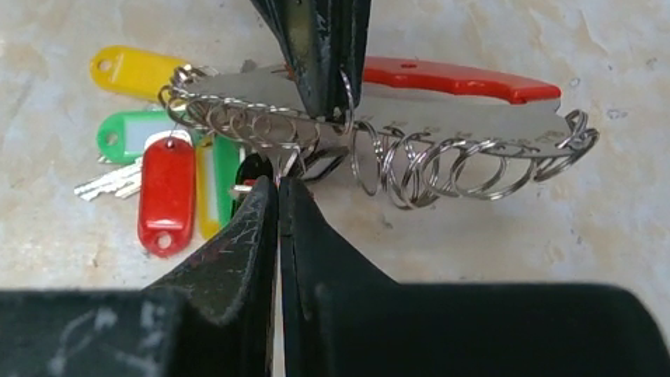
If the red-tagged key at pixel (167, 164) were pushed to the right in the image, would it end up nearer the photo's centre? Yes
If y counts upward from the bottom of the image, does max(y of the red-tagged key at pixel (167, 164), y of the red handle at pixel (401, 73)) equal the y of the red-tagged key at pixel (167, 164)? No
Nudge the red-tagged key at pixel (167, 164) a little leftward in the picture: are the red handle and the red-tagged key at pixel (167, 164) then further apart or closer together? Further apart
